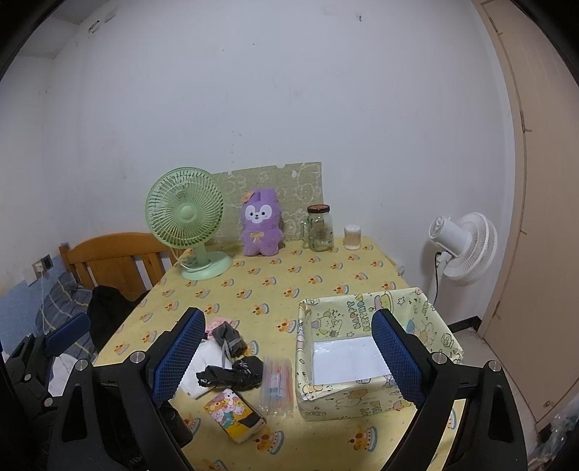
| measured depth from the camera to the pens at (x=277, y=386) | 272 mm. |
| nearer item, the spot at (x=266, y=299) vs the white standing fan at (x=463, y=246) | The spot at (x=266, y=299). |
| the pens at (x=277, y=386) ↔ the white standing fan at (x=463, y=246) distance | 764 mm. |
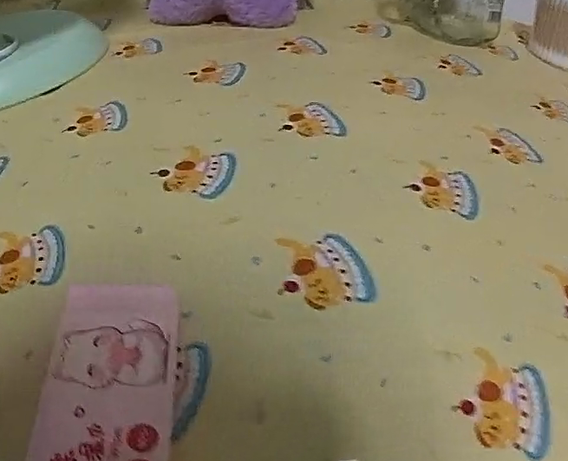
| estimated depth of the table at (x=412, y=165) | 266 mm. |
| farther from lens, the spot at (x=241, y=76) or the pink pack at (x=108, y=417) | The spot at (x=241, y=76). |
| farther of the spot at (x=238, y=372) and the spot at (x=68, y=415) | The spot at (x=238, y=372). |
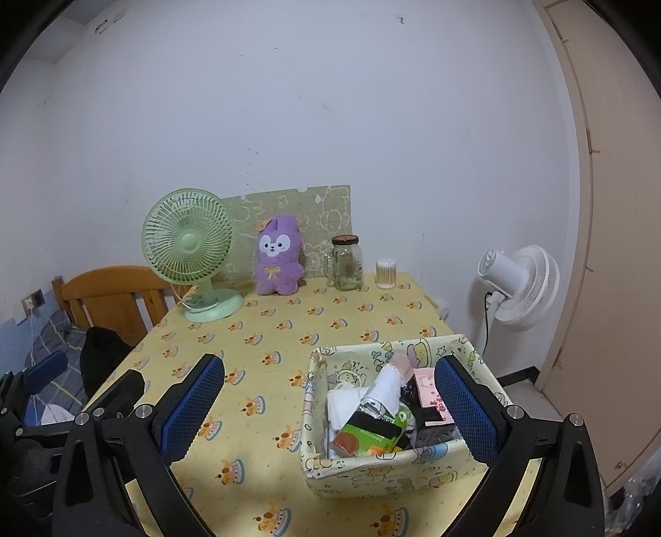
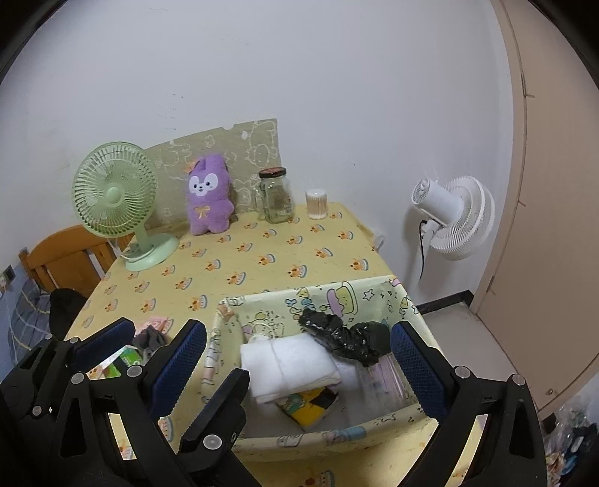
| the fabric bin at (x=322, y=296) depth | 243 mm. |
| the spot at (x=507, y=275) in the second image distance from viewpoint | 210 mm. |
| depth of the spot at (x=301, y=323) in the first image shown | 282 mm. |
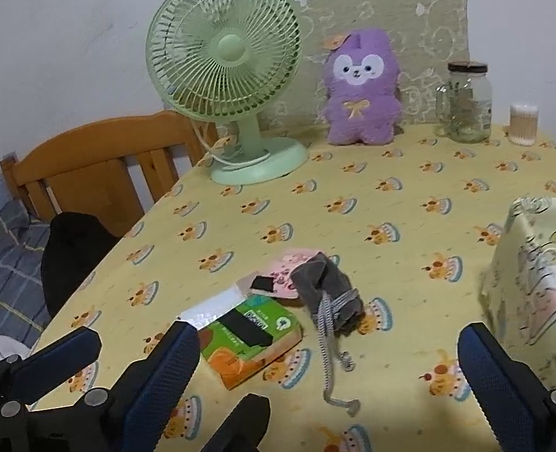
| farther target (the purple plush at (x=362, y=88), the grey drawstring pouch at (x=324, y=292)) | The purple plush. |
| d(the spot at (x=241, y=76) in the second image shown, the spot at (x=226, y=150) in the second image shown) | 91 mm. |
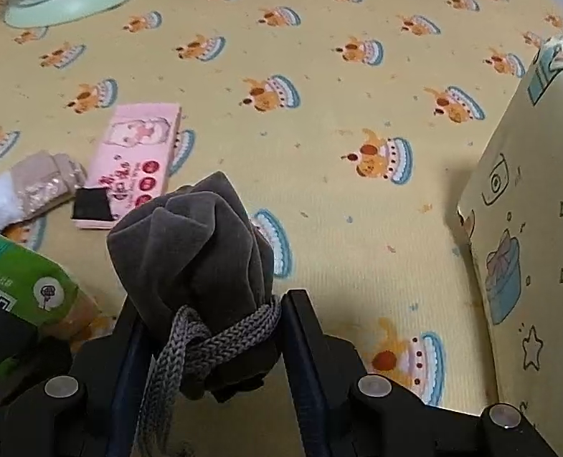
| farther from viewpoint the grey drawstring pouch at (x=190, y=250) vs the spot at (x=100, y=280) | The spot at (x=100, y=280). |
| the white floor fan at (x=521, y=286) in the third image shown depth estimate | 618 mm. |
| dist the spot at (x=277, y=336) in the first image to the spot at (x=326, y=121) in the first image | 680 mm. |
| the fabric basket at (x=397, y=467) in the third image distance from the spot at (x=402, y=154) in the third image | 763 mm. |
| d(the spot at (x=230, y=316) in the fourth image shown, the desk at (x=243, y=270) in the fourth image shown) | 226 mm. |
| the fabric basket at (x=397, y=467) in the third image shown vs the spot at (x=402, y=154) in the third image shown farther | The spot at (x=402, y=154) in the third image shown. |
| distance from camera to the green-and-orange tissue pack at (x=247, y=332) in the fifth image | 243 mm. |
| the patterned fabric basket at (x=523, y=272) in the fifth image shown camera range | 147 mm. |
